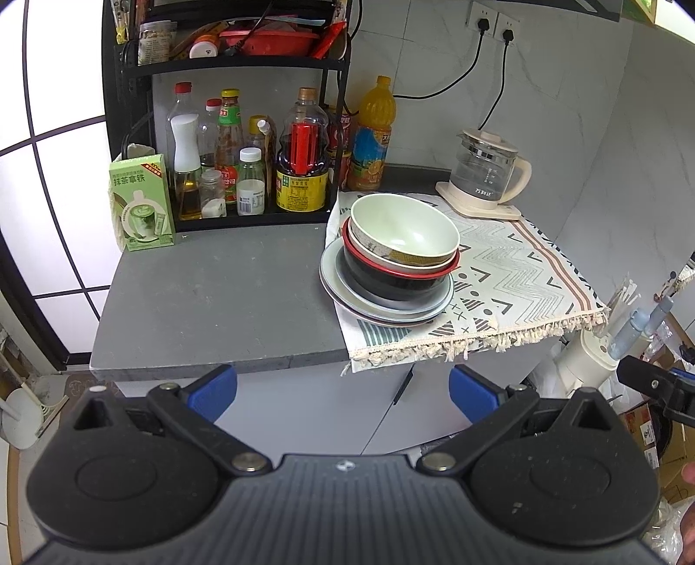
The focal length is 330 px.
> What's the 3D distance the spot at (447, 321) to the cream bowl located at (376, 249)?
17.3 cm
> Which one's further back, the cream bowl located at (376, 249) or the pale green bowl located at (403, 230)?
the pale green bowl
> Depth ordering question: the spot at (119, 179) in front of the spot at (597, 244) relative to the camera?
yes
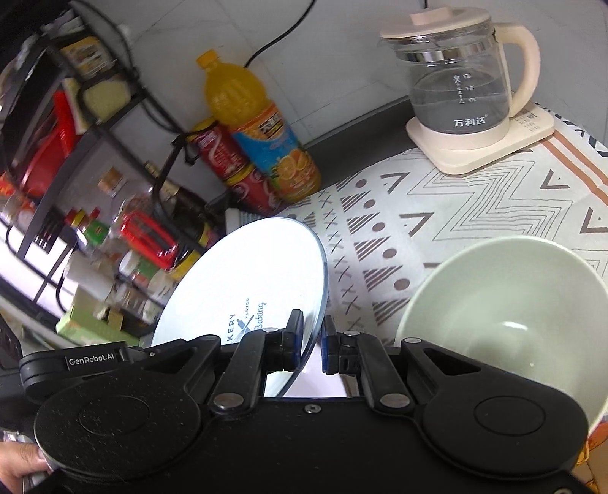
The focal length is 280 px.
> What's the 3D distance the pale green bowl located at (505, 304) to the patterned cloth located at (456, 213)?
15.5 cm
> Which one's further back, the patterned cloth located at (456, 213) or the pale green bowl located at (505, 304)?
the patterned cloth
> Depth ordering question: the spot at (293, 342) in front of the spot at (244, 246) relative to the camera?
yes
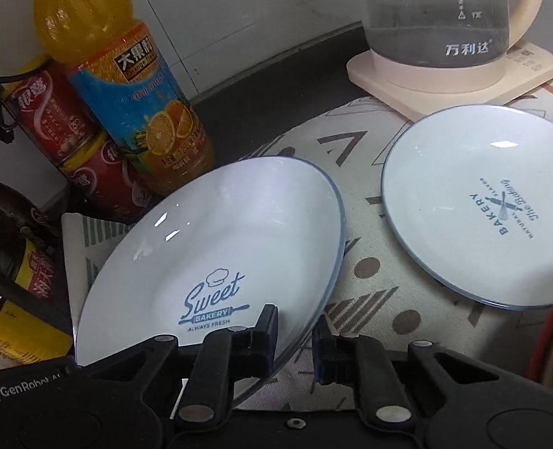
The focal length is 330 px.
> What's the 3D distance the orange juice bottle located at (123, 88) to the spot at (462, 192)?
26.5 cm
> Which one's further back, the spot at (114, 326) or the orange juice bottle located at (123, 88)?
the orange juice bottle located at (123, 88)
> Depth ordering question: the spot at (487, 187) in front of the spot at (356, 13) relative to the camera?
yes
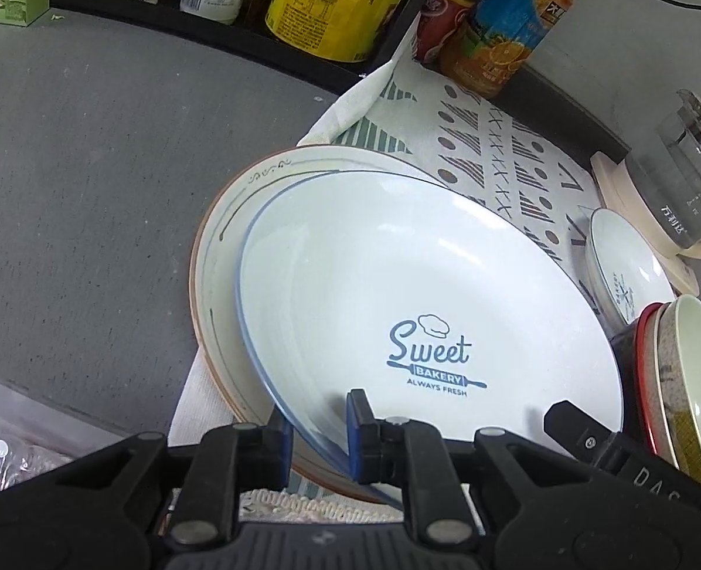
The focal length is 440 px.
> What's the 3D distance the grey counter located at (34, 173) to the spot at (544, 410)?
31.2 cm
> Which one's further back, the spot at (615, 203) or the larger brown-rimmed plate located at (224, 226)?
the spot at (615, 203)
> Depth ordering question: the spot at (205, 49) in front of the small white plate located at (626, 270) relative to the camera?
yes
